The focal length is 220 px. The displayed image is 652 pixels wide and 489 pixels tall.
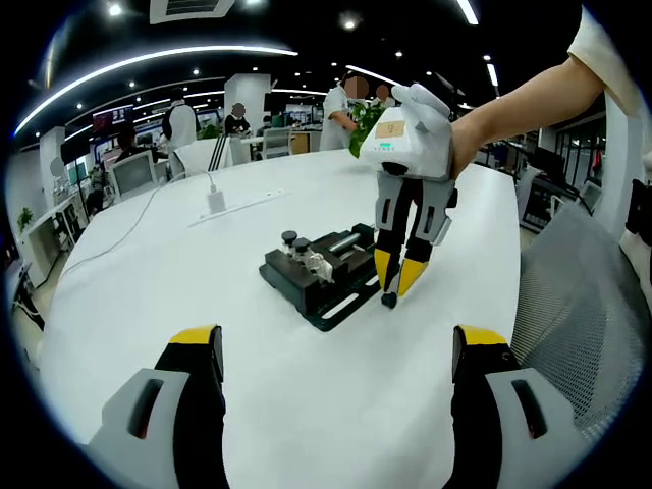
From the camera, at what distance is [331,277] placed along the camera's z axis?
0.224 metres

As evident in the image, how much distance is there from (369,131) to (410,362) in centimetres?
73.6

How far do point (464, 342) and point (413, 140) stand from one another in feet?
0.436

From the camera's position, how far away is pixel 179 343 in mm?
70

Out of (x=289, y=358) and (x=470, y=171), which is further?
(x=470, y=171)

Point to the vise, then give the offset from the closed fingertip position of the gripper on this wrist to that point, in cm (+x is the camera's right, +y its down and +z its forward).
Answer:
(316,277), offset (-1.9, -2.0, 9.1)

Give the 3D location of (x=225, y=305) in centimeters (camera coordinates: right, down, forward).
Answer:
(-12.5, 7.9, 22.2)

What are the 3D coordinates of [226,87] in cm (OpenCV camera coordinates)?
(-274.0, -387.7, 408.2)

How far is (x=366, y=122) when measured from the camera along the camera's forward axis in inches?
27.74

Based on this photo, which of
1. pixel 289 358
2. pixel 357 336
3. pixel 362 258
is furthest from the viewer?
pixel 362 258

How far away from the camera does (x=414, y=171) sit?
16.2 centimetres

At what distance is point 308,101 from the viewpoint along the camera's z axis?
203.47 inches

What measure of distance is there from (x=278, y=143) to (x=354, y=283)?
3.063 metres

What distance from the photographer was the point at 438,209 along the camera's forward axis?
18.1 centimetres

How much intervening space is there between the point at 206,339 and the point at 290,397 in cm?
10.4

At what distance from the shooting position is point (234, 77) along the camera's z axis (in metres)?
3.855

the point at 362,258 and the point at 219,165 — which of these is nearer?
the point at 362,258

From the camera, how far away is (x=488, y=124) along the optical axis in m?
0.165
